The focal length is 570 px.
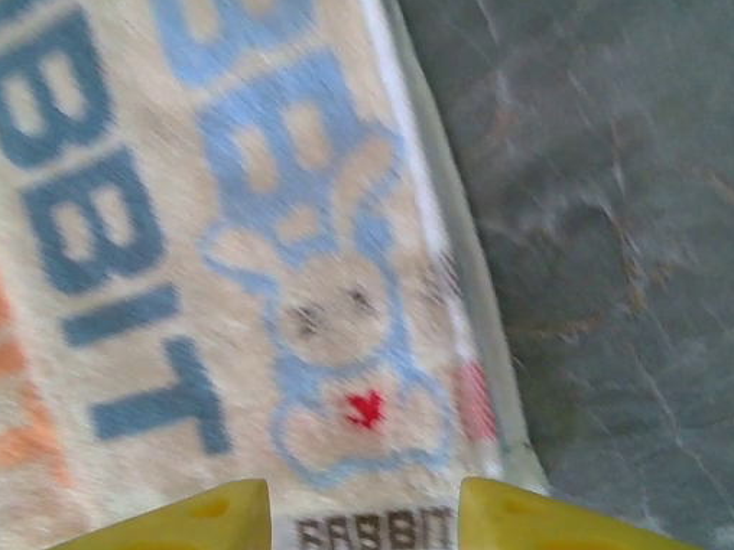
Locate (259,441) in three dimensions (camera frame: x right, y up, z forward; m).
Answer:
(-0.029, -0.044, 0.148)

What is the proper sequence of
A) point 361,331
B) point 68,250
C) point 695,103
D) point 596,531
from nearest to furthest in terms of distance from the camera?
1. point 596,531
2. point 695,103
3. point 361,331
4. point 68,250

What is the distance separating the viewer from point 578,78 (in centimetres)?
12.2

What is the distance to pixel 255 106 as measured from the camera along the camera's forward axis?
5.47 inches

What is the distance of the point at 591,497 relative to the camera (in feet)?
0.43

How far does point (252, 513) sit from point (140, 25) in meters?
0.13

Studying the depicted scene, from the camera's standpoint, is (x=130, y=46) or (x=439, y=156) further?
(x=130, y=46)

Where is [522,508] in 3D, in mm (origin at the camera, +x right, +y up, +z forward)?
(22, -33, 78)

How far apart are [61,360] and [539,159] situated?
0.15 meters

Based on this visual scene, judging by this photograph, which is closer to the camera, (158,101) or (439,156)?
(439,156)

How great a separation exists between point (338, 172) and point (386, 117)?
0.055ft

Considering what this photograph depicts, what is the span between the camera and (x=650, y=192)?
0.12m

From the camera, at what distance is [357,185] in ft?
0.43

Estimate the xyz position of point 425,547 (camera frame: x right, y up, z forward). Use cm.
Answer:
(1.4, -6.6, 13.4)

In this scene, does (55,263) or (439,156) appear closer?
(439,156)

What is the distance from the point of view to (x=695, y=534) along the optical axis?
0.411 ft

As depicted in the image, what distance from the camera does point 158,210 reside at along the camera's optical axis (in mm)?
151

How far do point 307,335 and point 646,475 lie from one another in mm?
86

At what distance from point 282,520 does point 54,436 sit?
0.255ft

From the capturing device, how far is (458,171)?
0.13 m

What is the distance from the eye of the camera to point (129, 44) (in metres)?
0.15

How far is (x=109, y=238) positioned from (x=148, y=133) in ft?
0.10

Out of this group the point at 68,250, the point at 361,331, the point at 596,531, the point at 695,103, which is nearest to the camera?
the point at 596,531
